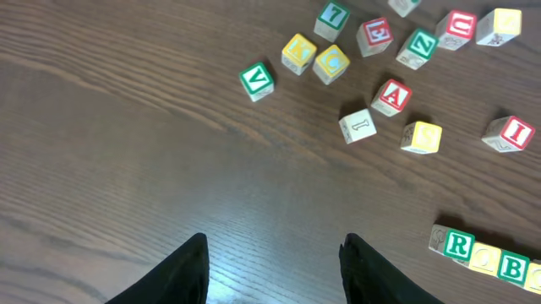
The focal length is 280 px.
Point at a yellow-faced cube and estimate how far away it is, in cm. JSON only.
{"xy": [331, 63], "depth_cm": 31.6}
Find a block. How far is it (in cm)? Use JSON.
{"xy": [510, 133], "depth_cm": 30.4}
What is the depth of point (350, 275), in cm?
8.6
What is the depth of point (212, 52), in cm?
35.2
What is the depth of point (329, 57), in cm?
31.6
